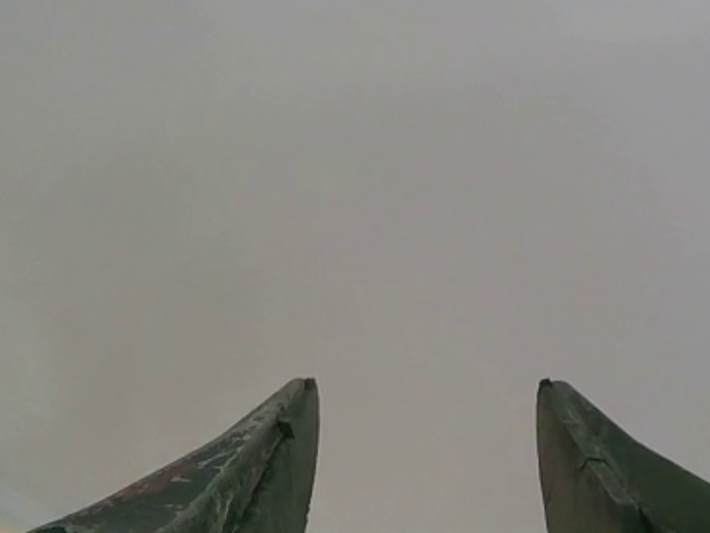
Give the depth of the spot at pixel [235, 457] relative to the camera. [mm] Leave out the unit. 102
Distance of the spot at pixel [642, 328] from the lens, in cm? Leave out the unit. 43.7
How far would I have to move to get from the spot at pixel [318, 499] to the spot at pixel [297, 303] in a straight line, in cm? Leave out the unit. 16.4
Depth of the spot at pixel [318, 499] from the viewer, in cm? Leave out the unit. 55.3
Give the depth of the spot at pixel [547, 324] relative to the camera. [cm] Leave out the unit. 45.1
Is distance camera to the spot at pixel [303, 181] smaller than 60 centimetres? yes
